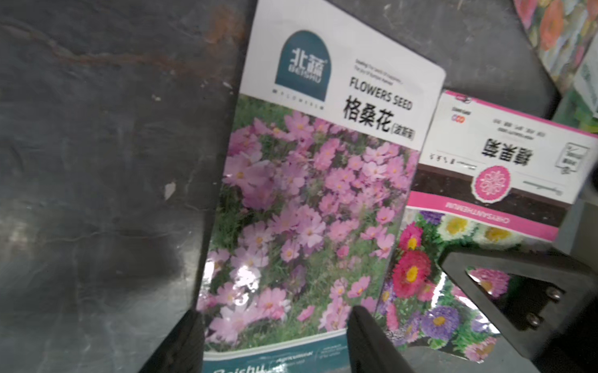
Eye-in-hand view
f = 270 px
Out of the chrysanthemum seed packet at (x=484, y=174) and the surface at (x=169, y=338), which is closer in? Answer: The surface at (x=169, y=338)
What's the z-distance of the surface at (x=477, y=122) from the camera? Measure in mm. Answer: 168 mm
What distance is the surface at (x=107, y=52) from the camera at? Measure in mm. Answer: 76 mm
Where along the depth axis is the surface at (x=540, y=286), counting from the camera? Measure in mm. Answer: 193 mm
